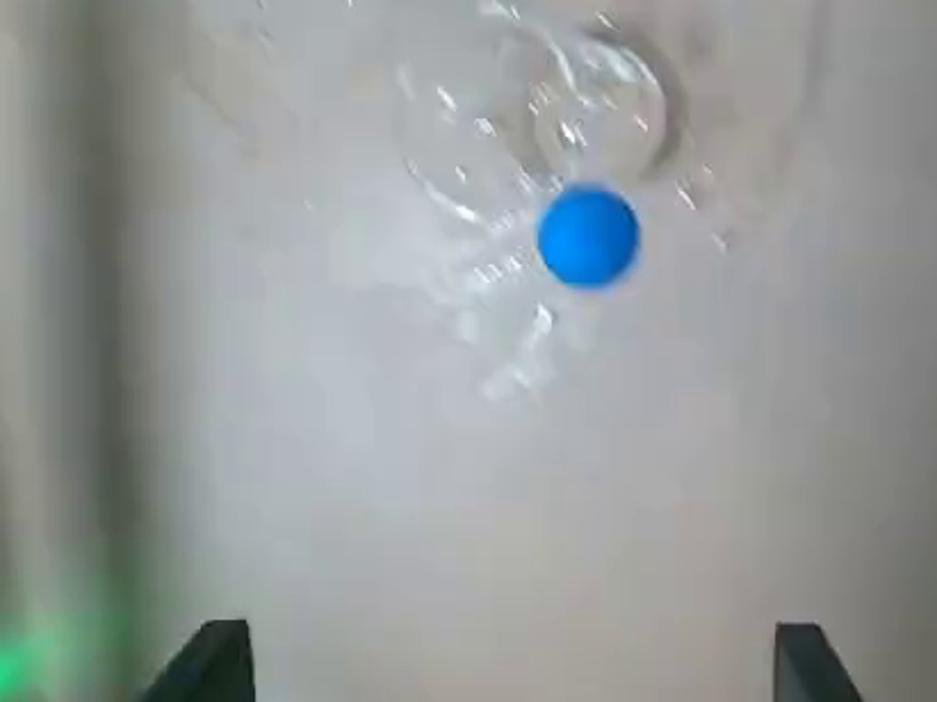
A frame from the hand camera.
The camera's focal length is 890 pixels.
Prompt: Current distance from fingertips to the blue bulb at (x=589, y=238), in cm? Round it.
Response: 16

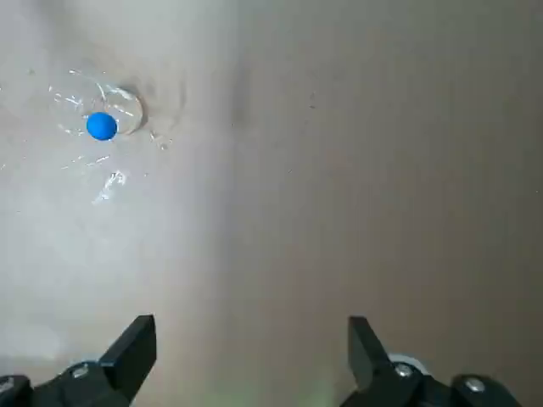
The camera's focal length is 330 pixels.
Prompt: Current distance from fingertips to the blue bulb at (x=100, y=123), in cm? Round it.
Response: 35

